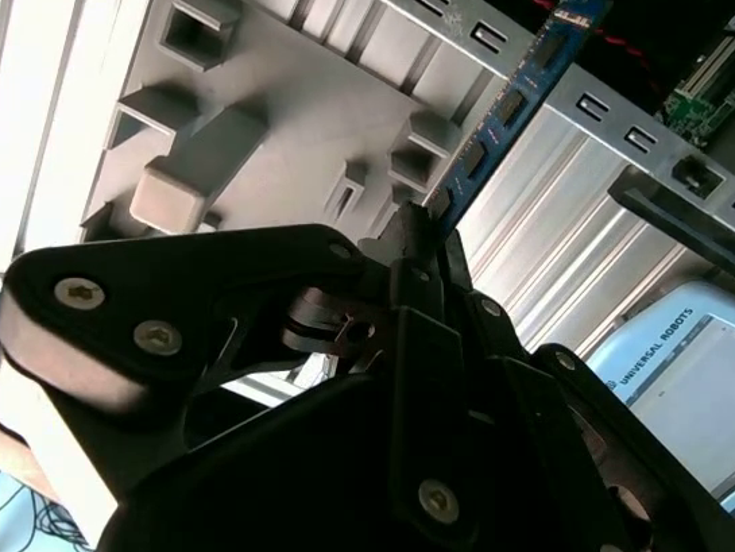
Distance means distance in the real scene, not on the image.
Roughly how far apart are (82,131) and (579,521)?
0.396 m

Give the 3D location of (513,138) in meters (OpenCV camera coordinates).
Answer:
(0.039, -0.036, 0.141)

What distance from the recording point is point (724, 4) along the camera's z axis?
9.78 inches

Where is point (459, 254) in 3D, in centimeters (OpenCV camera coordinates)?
(2.6, -0.6, 14.9)

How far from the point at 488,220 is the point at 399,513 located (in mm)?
344

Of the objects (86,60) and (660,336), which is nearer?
(86,60)

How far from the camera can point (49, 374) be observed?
7.4 centimetres

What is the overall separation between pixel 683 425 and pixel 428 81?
0.364m

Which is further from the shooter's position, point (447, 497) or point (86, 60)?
point (86, 60)

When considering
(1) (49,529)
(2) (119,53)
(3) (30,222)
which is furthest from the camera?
(1) (49,529)

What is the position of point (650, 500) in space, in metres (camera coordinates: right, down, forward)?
(0.052, 0.041, 0.096)

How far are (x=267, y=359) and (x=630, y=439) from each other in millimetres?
74

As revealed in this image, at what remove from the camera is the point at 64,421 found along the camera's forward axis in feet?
0.233

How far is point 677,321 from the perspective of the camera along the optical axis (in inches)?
15.24

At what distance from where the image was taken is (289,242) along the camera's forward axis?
11.1 cm

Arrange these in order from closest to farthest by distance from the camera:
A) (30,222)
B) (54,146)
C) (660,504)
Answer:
(660,504)
(54,146)
(30,222)

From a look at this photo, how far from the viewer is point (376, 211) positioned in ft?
1.256

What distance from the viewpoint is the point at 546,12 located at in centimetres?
17.9

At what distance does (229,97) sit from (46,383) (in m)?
0.307

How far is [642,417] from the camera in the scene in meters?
0.443

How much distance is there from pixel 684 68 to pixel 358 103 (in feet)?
0.612

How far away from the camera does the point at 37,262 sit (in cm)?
7.9

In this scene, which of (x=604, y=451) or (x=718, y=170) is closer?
(x=604, y=451)
